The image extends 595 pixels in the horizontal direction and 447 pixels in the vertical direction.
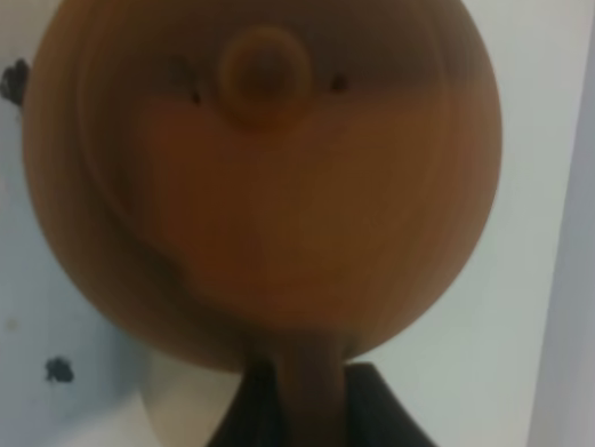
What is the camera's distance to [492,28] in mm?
345

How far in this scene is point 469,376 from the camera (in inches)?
16.22

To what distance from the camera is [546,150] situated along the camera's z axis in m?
0.42

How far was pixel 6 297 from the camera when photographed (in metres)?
0.18

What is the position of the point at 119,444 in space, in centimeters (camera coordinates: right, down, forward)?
(-5.8, 7.1, 22.3)

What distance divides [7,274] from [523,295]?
1.135 ft

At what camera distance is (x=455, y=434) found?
0.41 metres

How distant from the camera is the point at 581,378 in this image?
1.610 feet

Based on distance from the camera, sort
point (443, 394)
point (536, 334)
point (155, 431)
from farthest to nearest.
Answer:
point (536, 334) → point (443, 394) → point (155, 431)

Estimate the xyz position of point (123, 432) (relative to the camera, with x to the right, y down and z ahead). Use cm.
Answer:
(-5.6, 6.8, 22.4)

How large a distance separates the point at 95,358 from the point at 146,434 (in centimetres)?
3.9

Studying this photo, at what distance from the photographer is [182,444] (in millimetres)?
236

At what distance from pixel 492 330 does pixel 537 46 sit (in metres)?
0.17

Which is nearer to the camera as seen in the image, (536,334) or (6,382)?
(6,382)

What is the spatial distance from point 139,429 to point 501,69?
0.833 ft

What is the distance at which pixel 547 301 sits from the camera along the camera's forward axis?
0.48 m

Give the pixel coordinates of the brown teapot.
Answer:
(266,160)

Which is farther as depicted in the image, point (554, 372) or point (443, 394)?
point (554, 372)
